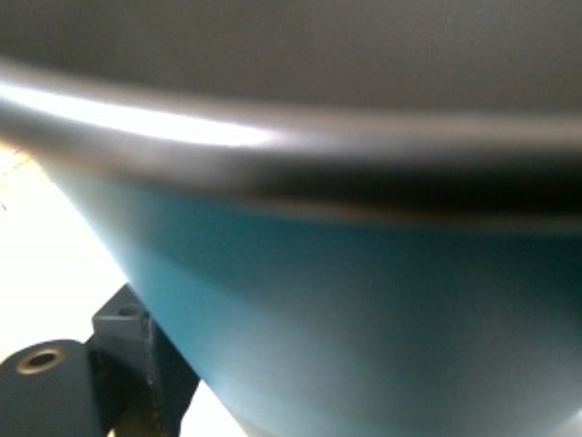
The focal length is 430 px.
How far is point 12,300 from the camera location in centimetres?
21.9

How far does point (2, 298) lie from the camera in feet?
0.72

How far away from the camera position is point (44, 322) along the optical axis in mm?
207

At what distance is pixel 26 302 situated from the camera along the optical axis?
8.56 inches

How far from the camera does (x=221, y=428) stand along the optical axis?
158 mm

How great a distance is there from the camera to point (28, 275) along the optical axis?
0.23m

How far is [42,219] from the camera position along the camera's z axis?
262 mm

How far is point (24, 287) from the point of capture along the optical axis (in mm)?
225
